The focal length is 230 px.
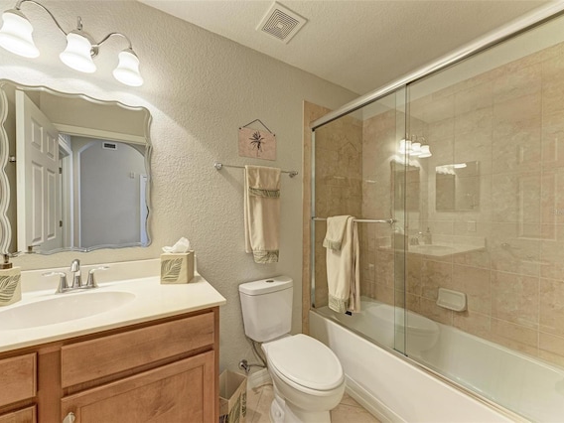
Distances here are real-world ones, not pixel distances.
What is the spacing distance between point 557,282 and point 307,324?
1.50 m

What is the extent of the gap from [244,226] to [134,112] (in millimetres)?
920

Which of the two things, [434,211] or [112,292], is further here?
[434,211]

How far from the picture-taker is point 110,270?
3.75 feet

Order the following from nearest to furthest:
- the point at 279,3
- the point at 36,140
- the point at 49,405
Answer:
the point at 49,405, the point at 36,140, the point at 279,3

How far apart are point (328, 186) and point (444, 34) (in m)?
1.21

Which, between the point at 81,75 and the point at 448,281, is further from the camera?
the point at 448,281

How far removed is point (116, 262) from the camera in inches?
46.4

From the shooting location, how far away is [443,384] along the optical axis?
1.17 meters

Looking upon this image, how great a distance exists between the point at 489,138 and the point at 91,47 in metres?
2.31

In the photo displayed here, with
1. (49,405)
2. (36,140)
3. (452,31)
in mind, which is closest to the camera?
(49,405)

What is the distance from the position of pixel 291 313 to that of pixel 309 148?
127cm

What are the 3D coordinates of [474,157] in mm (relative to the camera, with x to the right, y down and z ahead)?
(1281, -363, 1656)

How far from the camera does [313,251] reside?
196 cm

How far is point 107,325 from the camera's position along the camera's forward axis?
73 centimetres

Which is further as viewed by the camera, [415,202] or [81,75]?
[415,202]

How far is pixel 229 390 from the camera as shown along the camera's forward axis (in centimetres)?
141

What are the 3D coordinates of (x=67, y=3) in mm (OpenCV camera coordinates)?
(-1039, -1001, 1068)

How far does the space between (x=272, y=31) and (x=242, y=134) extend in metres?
0.65

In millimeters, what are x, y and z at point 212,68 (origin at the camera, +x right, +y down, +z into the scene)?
(-449, -917, 1475)

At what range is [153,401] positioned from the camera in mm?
817

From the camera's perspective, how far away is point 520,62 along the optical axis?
1415 mm

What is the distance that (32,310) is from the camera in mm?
878
